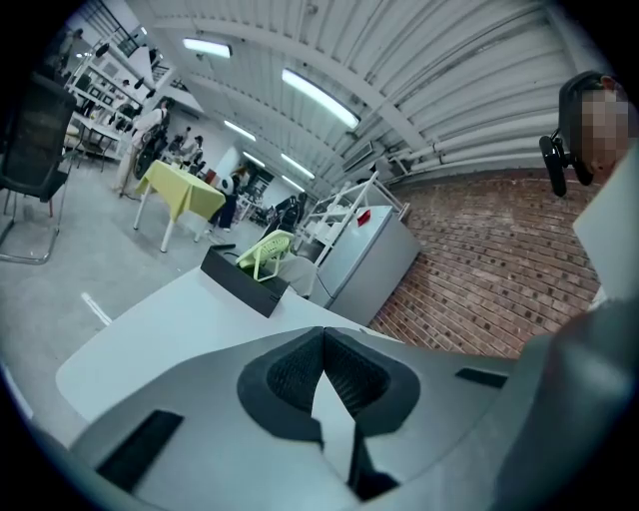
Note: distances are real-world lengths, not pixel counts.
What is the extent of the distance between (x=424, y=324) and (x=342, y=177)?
398.8 cm

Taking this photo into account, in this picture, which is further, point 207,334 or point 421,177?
point 421,177

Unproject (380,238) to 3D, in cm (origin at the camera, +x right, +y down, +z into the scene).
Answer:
(45.5, -12.2, 112.5)

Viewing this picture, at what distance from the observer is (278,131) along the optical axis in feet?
10.659

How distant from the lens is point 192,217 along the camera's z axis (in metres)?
2.317

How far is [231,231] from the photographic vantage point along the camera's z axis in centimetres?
321.2

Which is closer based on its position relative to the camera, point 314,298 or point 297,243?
point 314,298

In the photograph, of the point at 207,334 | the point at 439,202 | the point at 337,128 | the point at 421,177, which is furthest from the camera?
the point at 337,128

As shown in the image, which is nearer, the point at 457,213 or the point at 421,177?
the point at 457,213

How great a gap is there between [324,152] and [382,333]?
147.41 inches

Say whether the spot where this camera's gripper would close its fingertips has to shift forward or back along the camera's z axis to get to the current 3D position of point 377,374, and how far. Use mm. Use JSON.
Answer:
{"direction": "back", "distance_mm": 43}

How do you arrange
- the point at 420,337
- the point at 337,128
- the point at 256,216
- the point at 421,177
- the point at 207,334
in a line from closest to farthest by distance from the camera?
the point at 207,334 < the point at 420,337 < the point at 421,177 < the point at 337,128 < the point at 256,216

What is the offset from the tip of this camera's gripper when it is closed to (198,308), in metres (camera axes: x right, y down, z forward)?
(-0.271, 0.064, 0.148)

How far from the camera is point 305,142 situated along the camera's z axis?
3.200 meters

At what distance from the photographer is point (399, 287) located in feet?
4.403

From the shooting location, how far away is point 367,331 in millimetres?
719

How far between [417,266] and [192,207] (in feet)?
7.480

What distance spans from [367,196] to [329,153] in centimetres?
215.2

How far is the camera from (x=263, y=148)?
408.8 cm

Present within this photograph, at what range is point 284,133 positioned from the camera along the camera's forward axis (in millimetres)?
3232

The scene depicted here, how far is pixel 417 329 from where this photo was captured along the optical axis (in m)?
0.980

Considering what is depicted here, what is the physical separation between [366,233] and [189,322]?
1.180 meters

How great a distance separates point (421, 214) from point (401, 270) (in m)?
0.816

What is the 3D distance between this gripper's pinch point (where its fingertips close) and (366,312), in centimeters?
132.6

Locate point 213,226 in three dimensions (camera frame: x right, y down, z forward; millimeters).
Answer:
(-2249, -573, 2703)

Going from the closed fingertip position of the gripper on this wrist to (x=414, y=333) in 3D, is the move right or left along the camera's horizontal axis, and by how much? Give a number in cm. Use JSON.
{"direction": "right", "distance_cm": 70.5}

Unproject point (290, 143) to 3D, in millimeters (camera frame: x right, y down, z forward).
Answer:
(-896, -3087, 3617)
